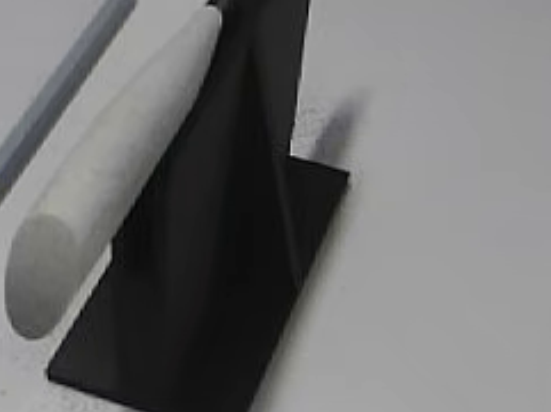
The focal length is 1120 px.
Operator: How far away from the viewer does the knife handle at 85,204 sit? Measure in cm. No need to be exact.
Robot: 27 centimetres
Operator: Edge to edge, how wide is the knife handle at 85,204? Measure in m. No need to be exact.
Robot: 0.02 metres
